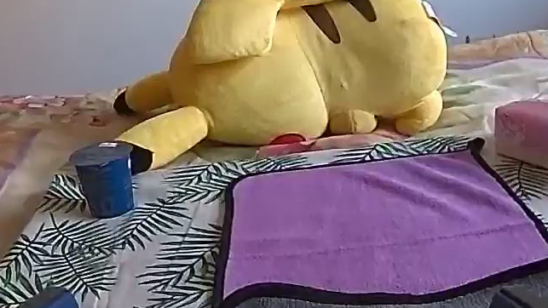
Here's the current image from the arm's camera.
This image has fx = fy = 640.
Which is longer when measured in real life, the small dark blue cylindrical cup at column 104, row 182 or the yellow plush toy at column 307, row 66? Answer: the yellow plush toy
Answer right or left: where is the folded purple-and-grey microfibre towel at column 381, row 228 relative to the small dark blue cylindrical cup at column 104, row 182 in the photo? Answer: right
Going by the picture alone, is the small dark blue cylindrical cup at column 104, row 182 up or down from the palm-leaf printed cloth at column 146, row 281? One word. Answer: up
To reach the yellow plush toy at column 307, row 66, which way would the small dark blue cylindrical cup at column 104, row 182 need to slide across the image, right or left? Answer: right
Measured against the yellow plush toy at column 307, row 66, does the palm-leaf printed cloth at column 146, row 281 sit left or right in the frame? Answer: left
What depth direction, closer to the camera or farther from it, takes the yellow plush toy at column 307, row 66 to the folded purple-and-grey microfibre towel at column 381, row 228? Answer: closer
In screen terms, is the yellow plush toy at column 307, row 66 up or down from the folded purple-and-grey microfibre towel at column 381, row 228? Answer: up
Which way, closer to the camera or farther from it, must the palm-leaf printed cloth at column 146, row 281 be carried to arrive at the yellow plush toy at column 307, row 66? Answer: farther
